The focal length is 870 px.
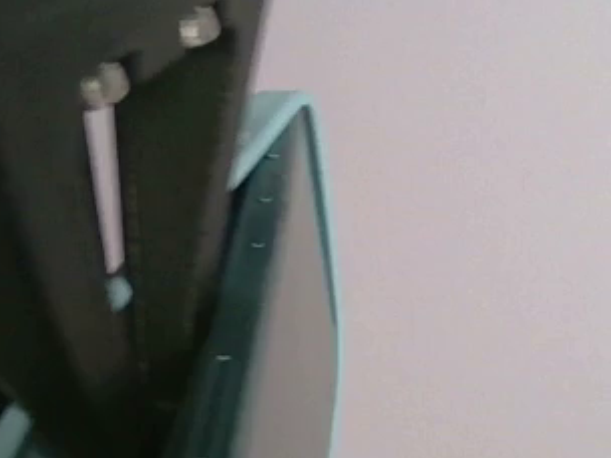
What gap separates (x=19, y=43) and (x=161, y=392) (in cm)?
5.7

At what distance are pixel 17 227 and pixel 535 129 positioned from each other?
42.0cm

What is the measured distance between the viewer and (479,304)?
0.475 meters

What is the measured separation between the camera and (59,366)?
8.3cm

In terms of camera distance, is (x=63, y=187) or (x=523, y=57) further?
(x=523, y=57)

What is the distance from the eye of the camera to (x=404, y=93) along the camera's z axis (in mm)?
479

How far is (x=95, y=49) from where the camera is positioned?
0.238 feet

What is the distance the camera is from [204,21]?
93mm

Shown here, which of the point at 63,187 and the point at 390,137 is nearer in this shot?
the point at 63,187

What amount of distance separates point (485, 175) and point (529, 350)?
3.71 inches

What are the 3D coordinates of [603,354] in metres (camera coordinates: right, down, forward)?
(0.149, 0.065, 0.460)

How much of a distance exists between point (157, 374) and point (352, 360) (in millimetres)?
395

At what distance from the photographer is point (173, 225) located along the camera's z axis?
0.108m

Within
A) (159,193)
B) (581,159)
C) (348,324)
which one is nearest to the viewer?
(159,193)

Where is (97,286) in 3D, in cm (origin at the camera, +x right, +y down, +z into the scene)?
(-2.0, 0.6, 8.3)

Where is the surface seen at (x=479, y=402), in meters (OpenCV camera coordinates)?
(0.092, 0.094, 0.478)

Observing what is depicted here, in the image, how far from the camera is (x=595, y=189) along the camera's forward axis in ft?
1.496

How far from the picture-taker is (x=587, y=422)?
46.4 cm

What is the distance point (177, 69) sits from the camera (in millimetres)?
106

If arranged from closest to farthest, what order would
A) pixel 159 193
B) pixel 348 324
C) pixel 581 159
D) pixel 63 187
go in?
pixel 63 187, pixel 159 193, pixel 581 159, pixel 348 324

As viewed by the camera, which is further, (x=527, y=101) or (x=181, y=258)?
(x=527, y=101)

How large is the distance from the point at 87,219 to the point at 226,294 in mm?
42
